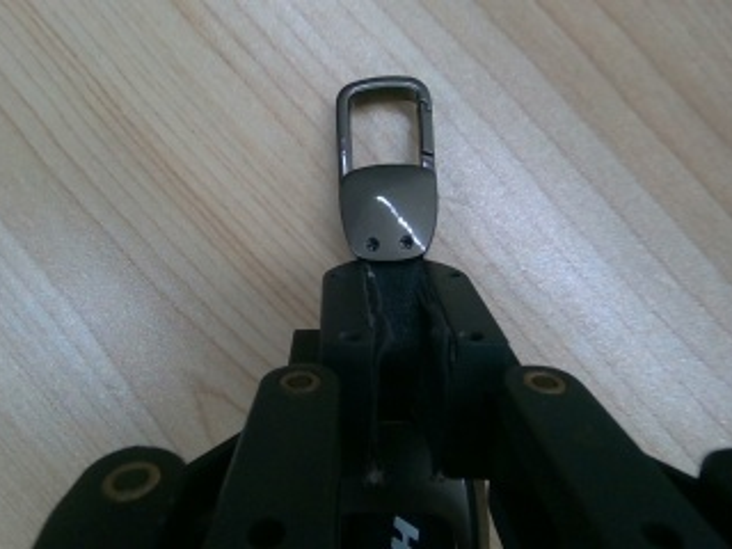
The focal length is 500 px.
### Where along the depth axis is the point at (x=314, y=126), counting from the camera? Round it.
Its depth is about 12 cm.

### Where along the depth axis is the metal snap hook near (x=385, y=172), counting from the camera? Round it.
Its depth is about 9 cm.

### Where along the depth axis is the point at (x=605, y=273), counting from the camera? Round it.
Its depth is about 12 cm.

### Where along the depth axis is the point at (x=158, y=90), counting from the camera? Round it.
Its depth is about 12 cm.

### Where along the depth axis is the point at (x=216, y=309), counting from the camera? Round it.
Its depth is about 12 cm.

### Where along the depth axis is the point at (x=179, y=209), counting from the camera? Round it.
Its depth is about 12 cm.

